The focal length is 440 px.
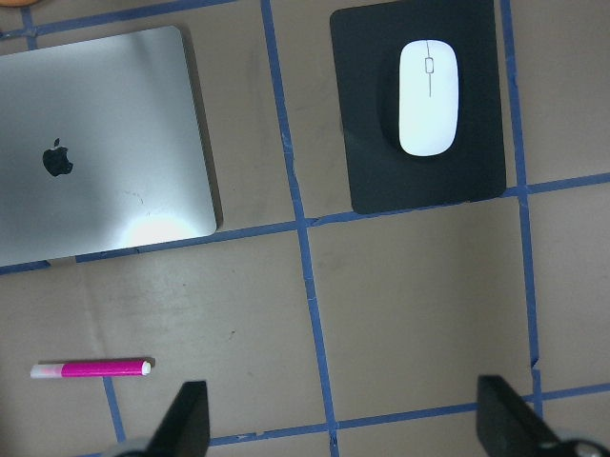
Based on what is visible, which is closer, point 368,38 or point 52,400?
point 368,38

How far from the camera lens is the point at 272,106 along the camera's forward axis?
0.458 metres

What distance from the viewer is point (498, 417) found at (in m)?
0.129

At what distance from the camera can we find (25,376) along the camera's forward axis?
509 mm

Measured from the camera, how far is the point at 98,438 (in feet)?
1.704

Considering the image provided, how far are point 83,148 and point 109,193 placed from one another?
0.174 feet

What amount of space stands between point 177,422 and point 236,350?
0.394 meters

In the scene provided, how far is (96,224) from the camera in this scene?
47.1 centimetres

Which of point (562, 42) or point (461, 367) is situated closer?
point (562, 42)

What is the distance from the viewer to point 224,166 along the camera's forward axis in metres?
0.468

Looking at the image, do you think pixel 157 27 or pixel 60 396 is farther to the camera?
pixel 60 396

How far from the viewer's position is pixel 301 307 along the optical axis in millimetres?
492

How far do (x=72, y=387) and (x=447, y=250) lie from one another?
17.80 inches

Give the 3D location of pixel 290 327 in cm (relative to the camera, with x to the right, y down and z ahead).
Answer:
(-1.9, 11.0, 49.6)

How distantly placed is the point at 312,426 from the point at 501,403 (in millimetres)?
430

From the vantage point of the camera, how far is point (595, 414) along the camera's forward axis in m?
0.508

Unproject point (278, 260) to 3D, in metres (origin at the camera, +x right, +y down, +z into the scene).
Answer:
(-0.031, 0.035, 0.484)

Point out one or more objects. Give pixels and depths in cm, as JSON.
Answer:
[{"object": "mouse", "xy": [428, 98], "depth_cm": 43.4}]
